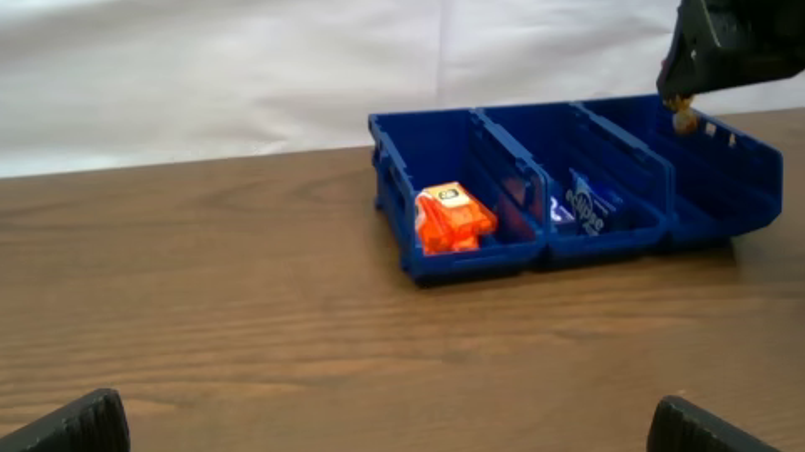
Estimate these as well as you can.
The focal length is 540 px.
Operator: Tell me how far the end effector's fingertips are from the orange candy at (457, 220). Measure in inches. Round it. Digits only.
Robot: 13
